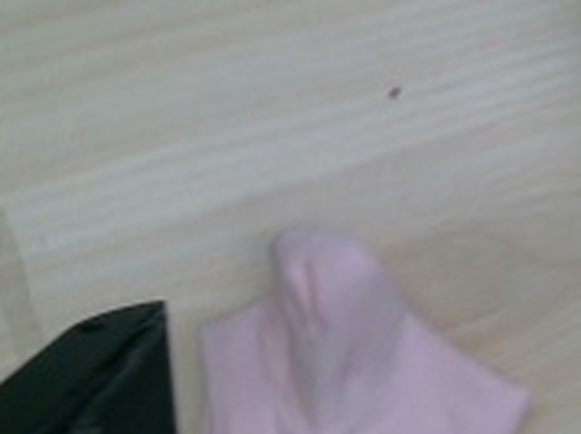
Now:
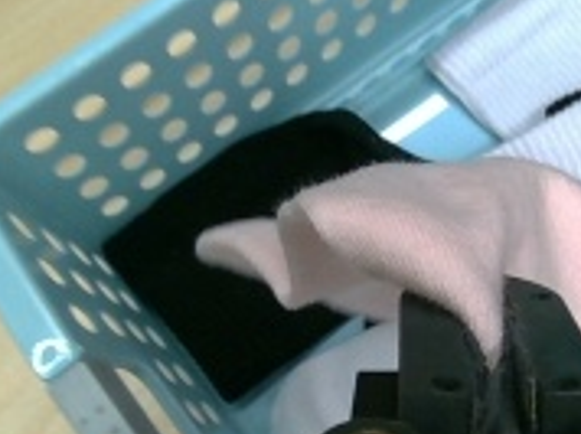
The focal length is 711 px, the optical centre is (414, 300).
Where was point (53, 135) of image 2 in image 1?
out of view
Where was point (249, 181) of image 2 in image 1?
out of view
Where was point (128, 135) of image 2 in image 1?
out of view
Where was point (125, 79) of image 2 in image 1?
out of view
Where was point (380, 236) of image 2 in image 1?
out of view
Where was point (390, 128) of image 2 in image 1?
out of view
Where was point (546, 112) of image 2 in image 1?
out of view
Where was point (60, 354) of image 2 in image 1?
out of view
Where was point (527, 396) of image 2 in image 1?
on the gripper
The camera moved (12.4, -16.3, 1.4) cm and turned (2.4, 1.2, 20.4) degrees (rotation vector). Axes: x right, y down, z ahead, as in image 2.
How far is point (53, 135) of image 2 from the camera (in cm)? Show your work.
Same point in image 1: out of view, so can't triangulate
Depth ≈ 18.9 cm
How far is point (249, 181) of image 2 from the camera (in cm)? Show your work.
Same point in image 1: out of view, so can't triangulate
Depth ≈ 24.6 cm
